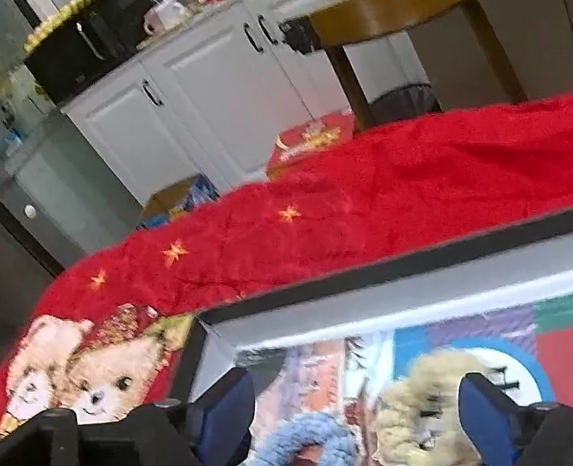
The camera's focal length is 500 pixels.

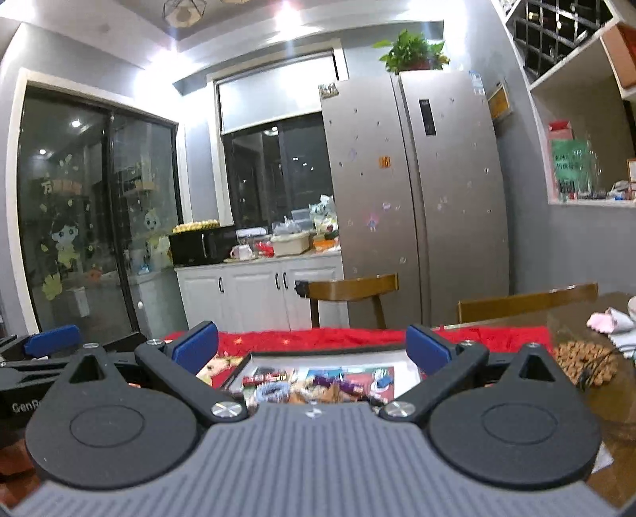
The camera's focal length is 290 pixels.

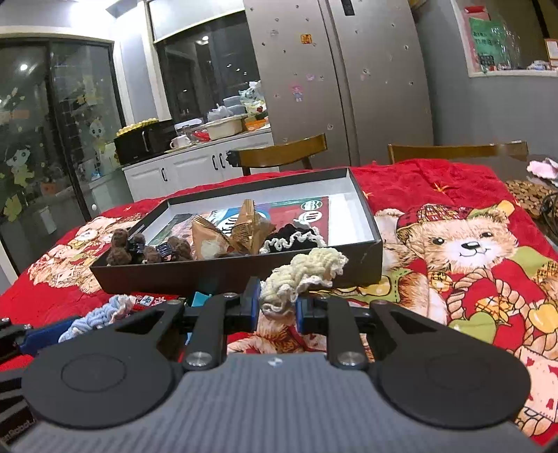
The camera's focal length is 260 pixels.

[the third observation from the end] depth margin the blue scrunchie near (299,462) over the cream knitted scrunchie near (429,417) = 3 centimeters
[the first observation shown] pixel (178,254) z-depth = 49 centimeters
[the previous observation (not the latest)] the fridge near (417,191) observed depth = 144 centimeters
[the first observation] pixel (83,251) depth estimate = 215 centimeters
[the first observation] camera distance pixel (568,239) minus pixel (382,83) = -144 centimeters
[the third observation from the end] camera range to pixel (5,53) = 189 centimeters
